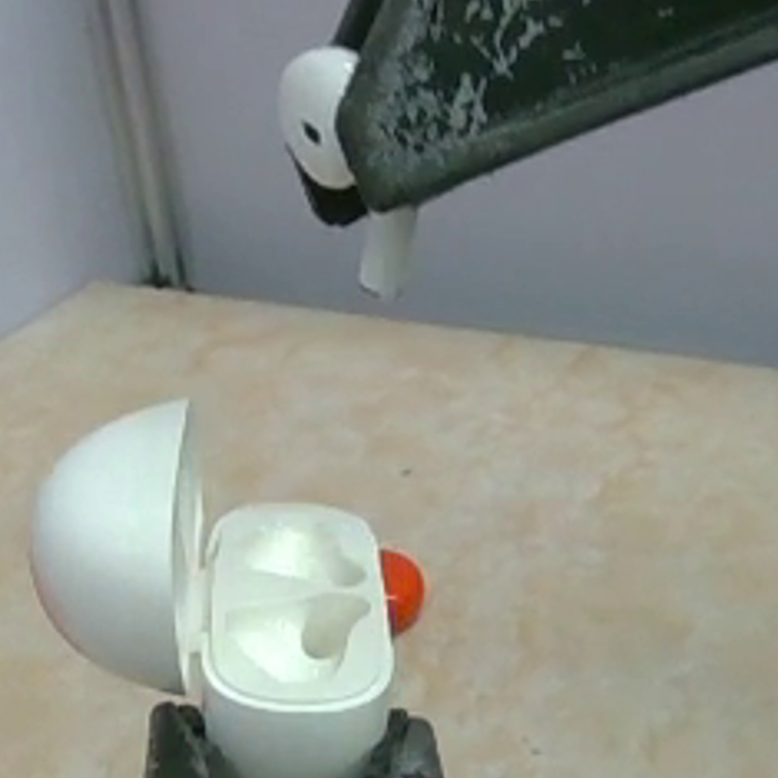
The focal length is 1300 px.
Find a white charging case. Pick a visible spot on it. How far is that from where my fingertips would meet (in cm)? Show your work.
Where the fingertips would meet: at (316, 748), depth ~ 14.9 cm
White charging case: at (259, 614), depth ~ 13.3 cm
Ahead = object depth - fingertip depth = 13.3 - 14.9 = -1.6 cm
Right of the fingertips ~ -0.6 cm
Down from the fingertips ~ -1.6 cm
Distance = sqrt(ahead**2 + right**2 + down**2) = sqrt((-1.6)**2 + (-0.6)**2 + (-1.6)**2) = 2.3 cm
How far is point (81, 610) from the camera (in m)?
0.129
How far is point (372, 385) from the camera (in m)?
0.762
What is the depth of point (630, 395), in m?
0.713
